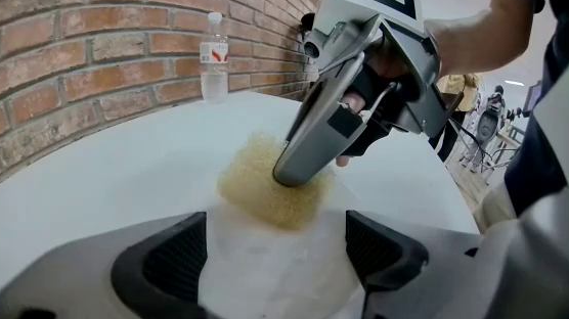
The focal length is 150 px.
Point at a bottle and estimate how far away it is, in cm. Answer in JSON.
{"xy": [214, 48], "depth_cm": 31.7}
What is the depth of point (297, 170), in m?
0.125
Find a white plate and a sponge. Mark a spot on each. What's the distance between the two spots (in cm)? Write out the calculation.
White plate: at (266, 279), depth: about 8.0 cm
Sponge: at (246, 184), depth: about 13.1 cm
Offset in the image plane: about 5.5 cm
Depth offset = 13.1 - 8.0 = 5.1 cm
Total distance = sqrt(offset in the image plane^2 + depth offset^2) = sqrt(5.5^2 + 5.1^2) = 7.5 cm
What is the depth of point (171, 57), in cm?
30.2
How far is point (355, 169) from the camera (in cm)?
19.6
